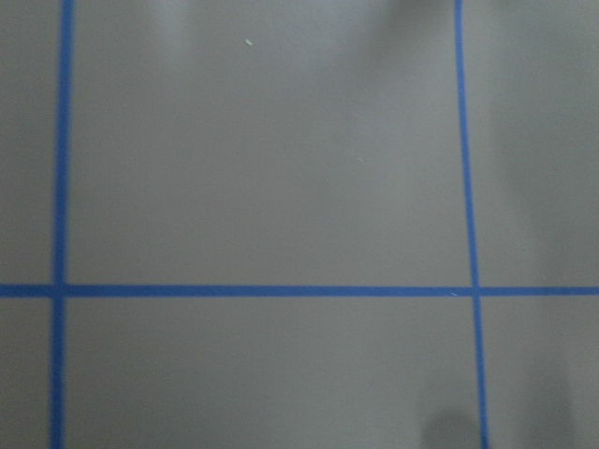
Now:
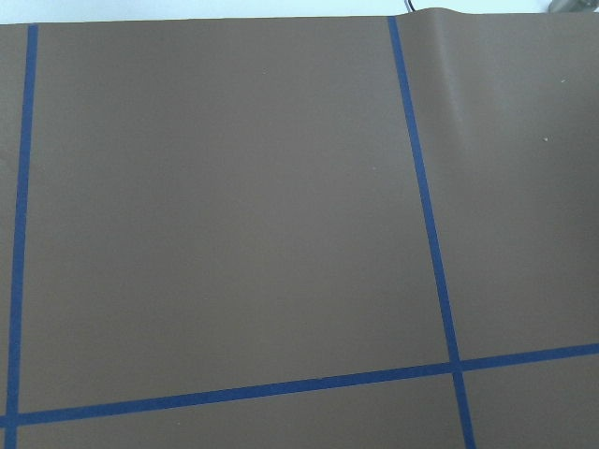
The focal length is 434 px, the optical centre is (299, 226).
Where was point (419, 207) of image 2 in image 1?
[55, 91]
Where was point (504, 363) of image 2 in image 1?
[125, 293]
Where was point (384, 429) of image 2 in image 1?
out of view
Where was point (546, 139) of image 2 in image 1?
[250, 43]
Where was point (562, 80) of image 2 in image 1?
out of view
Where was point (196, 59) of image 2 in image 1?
out of view
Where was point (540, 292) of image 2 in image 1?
[194, 217]
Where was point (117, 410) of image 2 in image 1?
out of view
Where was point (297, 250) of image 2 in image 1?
out of view
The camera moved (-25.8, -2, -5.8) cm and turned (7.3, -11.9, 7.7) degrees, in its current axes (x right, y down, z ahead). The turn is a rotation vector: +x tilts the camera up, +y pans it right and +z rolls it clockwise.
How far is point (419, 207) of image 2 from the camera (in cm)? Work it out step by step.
Match in image 1: (55, 91)
Lens distortion: small
With the camera's turn undone = (55, 91) rotated by (-7.3, 11.9, -7.7) degrees = (157, 183)
Shift in x = 157 - 419 = -262 px
Pixels from centre = 157 - 299 = -142 px
Depth = (focal length · move right - pixels from centre · move ahead) / shift = (434 · (-25.8) - (-142) · (-5.8)) / (-262) = (-11197.2 - 823.6) / (-262) = -12020.8 / (-262) = 45.9 cm
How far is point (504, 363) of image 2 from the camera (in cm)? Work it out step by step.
Match in image 1: (125, 293)
Lens distortion: small
With the camera's turn undone = (125, 293) rotated by (-7.3, 11.9, -7.7) degrees = (233, 362)
Shift in x = 233 - 504 = -271 px
Pixels from centre = 233 - 299 = -66 px
Depth = (focal length · move right - pixels from centre · move ahead) / shift = (434 · (-25.8) - (-66) · (-5.8)) / (-271) = (-11197.2 - 382.8) / (-271) = -11580 / (-271) = 42.7 cm
